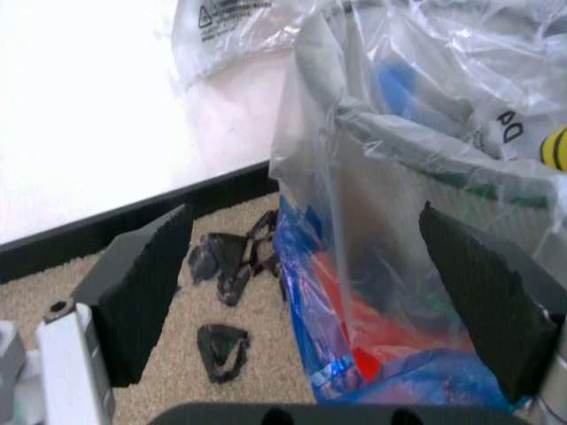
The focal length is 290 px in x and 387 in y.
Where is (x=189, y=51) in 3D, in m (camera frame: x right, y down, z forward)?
(-0.103, -0.137, 0.317)

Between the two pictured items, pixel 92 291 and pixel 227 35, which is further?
pixel 227 35

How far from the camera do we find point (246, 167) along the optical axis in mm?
475

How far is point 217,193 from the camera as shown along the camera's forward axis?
1.552ft

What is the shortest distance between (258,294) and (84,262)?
0.27 metres

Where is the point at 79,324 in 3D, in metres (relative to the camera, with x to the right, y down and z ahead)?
(-0.046, 0.019, 0.065)

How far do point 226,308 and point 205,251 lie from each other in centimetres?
8.3

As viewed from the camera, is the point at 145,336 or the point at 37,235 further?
the point at 37,235

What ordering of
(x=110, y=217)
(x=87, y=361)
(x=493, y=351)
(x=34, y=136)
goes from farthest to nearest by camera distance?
(x=110, y=217) → (x=34, y=136) → (x=493, y=351) → (x=87, y=361)

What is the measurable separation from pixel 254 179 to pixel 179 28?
8.67 inches

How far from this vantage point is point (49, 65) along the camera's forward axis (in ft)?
1.03

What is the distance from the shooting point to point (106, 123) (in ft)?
1.19

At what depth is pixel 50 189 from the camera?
1.237 feet

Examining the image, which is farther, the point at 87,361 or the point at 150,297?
the point at 150,297

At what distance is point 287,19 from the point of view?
34.9 centimetres

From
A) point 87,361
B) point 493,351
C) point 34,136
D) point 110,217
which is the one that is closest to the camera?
point 87,361

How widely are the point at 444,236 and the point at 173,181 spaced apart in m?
0.41

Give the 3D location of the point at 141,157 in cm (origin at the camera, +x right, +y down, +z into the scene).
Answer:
(-19.8, -6.2, 40.2)

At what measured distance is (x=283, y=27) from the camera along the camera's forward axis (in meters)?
0.35

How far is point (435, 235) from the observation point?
0.11 metres

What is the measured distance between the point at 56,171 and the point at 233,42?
0.858 feet

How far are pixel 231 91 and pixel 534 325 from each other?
388mm

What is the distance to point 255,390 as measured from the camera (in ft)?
1.09
